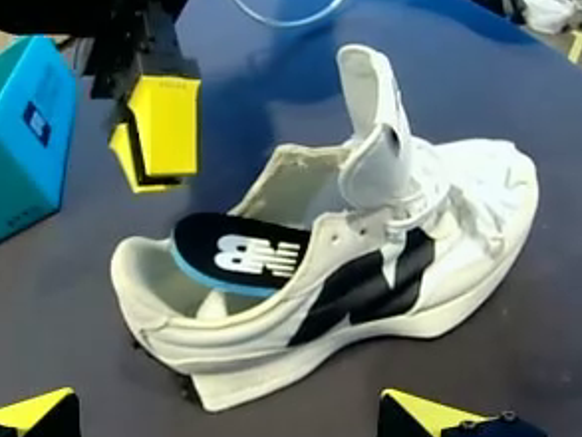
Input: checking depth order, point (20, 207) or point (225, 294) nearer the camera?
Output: point (225, 294)
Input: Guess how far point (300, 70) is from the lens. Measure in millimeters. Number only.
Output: 503
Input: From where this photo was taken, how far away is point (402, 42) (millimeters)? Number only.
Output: 499
